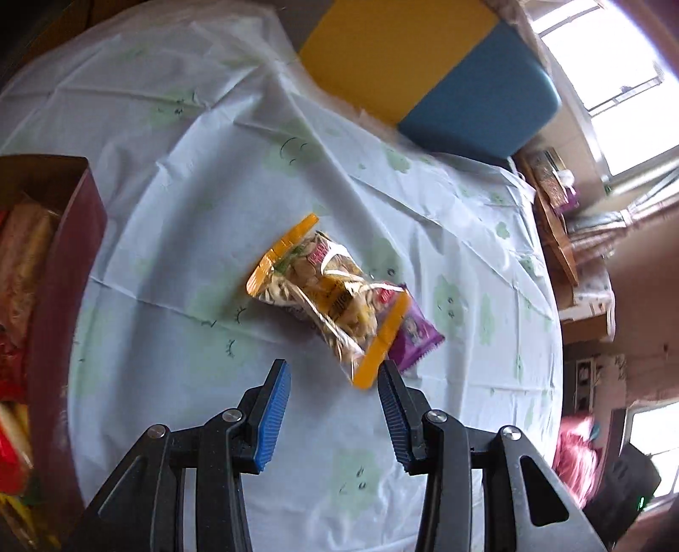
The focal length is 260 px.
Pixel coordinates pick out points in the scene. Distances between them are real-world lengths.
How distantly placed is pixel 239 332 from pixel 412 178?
0.854 feet

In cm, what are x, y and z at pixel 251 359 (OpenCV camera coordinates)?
(-5.0, 3.9, 15.1)

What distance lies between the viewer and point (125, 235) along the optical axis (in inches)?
4.95

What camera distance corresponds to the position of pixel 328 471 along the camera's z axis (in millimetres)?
156

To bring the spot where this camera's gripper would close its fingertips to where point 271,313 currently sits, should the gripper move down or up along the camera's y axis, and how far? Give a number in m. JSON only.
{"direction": "up", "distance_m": 0.024}

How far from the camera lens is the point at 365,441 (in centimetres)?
17.8

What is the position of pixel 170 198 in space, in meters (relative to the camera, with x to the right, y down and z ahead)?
(-0.114, -0.068, 0.148)

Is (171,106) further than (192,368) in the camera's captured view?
Yes

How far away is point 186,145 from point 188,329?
5.55 inches

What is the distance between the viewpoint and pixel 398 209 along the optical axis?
256 mm

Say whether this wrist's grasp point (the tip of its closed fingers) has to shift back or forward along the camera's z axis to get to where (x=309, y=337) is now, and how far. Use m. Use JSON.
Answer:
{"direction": "forward", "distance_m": 0.044}

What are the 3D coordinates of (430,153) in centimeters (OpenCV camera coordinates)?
(30.9, -45.4, 70.2)

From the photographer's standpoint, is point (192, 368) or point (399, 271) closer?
point (192, 368)

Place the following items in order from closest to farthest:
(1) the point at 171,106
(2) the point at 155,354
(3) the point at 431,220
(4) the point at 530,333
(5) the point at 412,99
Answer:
(2) the point at 155,354 → (1) the point at 171,106 → (3) the point at 431,220 → (4) the point at 530,333 → (5) the point at 412,99

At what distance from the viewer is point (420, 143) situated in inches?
28.40

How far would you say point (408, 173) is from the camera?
0.933 feet

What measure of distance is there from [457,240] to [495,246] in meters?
0.134

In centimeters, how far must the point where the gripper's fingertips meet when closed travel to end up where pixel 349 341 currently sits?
3.6

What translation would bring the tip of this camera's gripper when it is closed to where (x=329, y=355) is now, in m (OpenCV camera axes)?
(-0.003, 0.006, 0.049)

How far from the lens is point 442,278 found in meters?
0.267

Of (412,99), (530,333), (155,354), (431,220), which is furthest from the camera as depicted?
(412,99)

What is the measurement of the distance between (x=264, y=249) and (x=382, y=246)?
0.106 m

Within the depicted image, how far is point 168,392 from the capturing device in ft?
0.399

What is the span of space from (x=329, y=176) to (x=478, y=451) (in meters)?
0.217

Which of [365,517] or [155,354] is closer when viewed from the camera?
[155,354]

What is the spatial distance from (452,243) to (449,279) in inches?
1.92

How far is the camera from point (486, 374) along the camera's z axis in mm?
281
